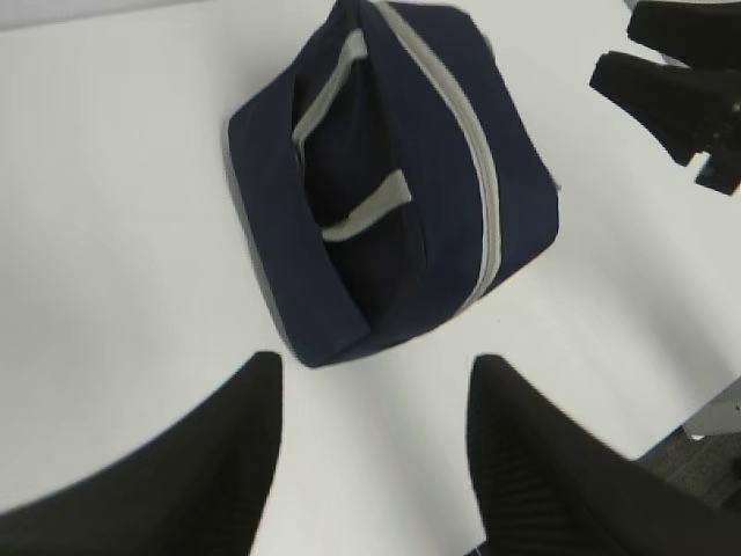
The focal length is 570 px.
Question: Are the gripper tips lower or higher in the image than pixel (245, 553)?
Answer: The gripper tips are higher in the image.

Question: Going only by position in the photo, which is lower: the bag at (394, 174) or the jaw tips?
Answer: The jaw tips are lower in the photo.

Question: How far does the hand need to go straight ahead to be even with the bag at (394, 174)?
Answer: About 225 millimetres, forward only.

